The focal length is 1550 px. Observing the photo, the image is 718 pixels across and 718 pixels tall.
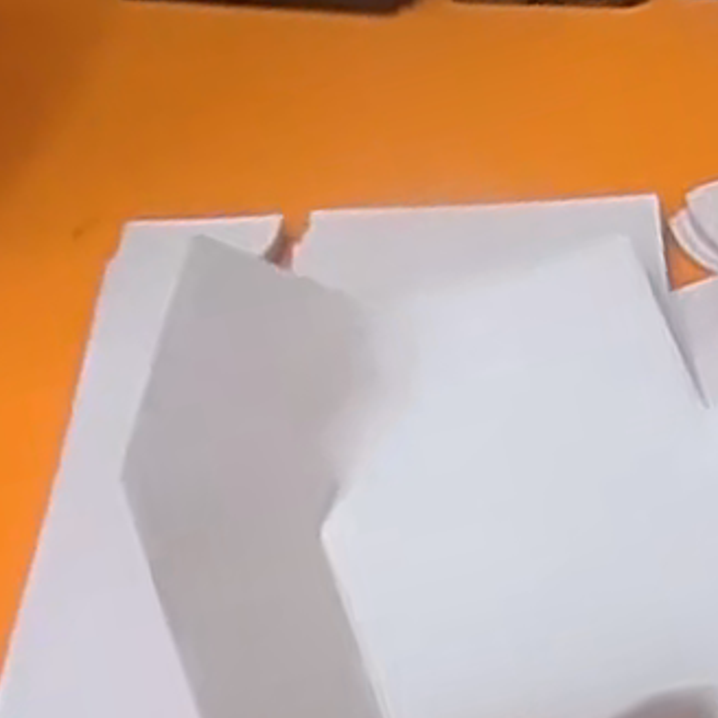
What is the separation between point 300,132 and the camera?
549 mm

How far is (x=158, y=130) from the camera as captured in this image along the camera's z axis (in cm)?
56.2

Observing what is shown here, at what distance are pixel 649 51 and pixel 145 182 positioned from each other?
0.610 feet

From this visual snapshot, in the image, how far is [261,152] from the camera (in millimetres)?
545

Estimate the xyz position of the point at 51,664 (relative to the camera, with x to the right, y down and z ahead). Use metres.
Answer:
(-0.074, 0.074, 0.388)

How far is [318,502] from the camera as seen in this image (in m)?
0.41

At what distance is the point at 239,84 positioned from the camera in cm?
57.6

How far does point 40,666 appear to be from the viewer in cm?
38.7

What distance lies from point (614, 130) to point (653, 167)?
0.02 meters

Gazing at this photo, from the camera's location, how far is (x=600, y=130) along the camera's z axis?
1.754ft

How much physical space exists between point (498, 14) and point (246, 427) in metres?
0.25

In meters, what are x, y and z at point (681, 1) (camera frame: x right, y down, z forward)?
(0.121, -0.135, 0.573)

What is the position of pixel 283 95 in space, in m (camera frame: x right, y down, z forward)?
(-0.027, -0.096, 0.568)

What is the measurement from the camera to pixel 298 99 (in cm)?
56.5

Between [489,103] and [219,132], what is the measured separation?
97 millimetres

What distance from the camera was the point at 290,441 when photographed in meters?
0.40
